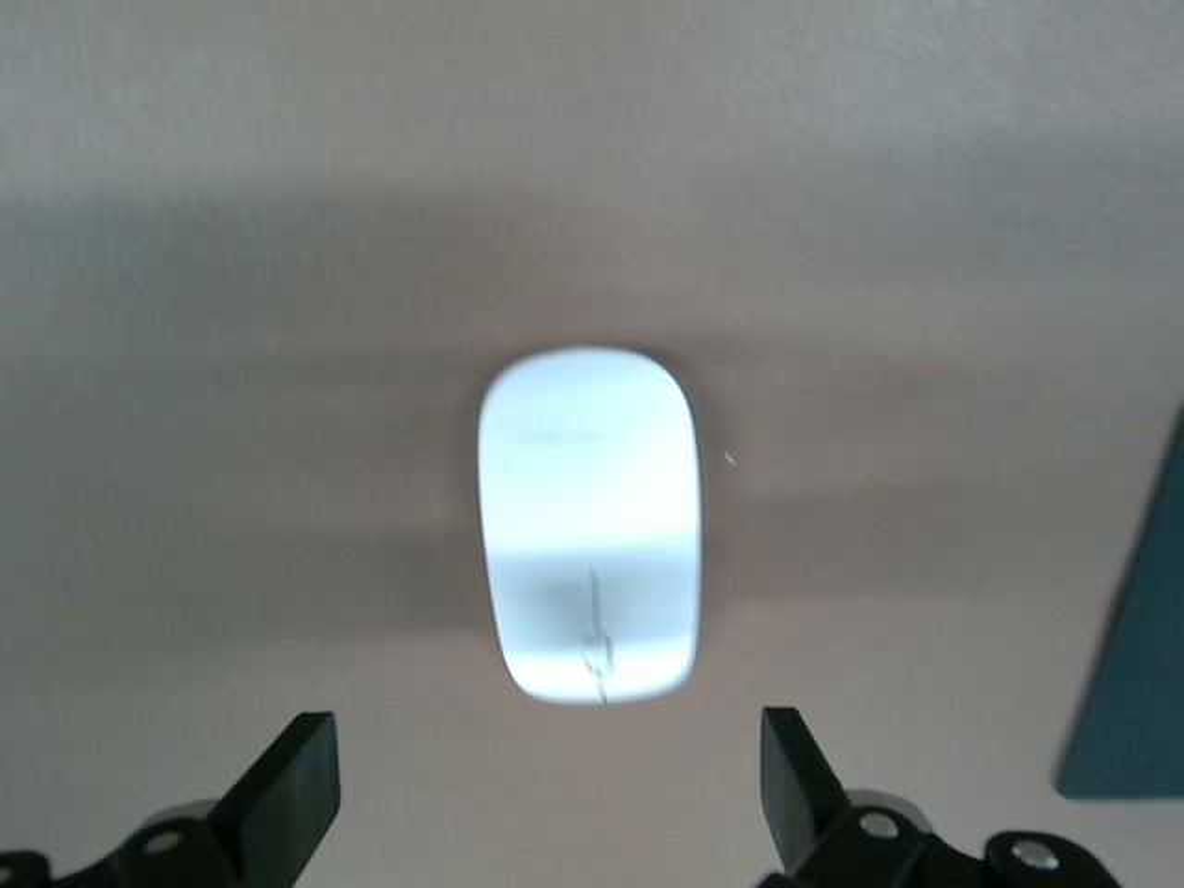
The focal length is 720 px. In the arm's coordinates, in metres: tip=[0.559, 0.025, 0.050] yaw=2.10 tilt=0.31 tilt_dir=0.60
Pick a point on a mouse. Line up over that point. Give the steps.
Mouse: at (589, 528)
Spot straight below the gripper: (558, 596)
Offset right in the picture ≈ 0.010 m
Offset up in the picture ≈ 0.023 m
Picture right, in the arm's axes = (cos(yaw), sin(yaw)) = (cos(2.10), sin(2.10)) = (-0.505, 0.863)
Picture up, in the arm's axes = (-sin(yaw), cos(yaw)) = (-0.863, -0.505)
Move = offset right × picture right + offset up × picture up = 0.010 × (-0.505, 0.863) + 0.023 × (-0.863, -0.505) = (-0.025, -0.003) m
New position = tip + move = (0.559, 0.025) + (-0.025, -0.003) = (0.534, 0.022) m
Length of the move = √((-0.025)² + (-0.003)²) = 0.025 m
Already lined up (within 0.02 m)? 0.025 ≥ 0.02, so no
